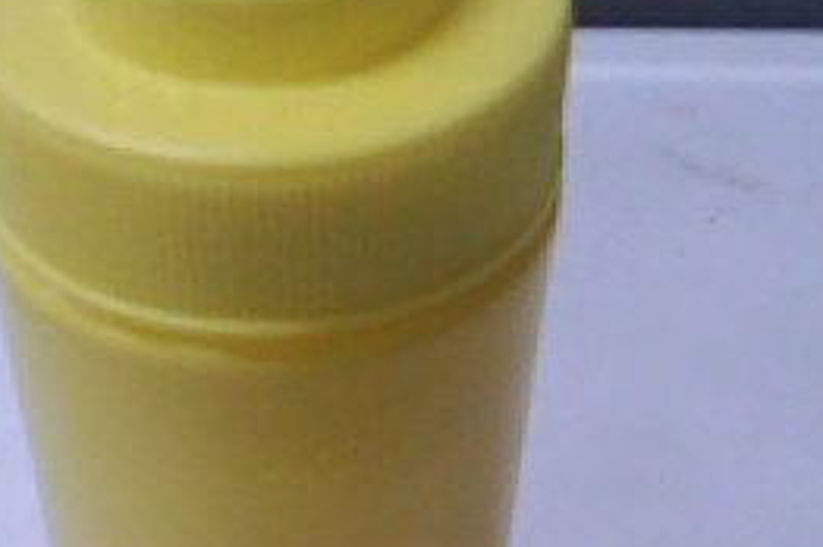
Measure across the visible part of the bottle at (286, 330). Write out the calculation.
True span ≈ 5.3 cm
Endpoints: (10, 330), (538, 330)
Apparent span = 538 - 10 = 528 px
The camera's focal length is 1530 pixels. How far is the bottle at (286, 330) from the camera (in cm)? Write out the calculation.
Distance = focal length × true span / apparent span = 1530 × 5.3 / 528 = 15.4 cm
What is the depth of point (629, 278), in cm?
35.2
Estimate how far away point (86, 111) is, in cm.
12.6
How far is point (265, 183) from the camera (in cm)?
12.3
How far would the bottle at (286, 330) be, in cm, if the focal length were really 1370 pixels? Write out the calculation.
Distance = focal length × true span / apparent span = 1370 × 5.3 / 528 = 13.8 cm
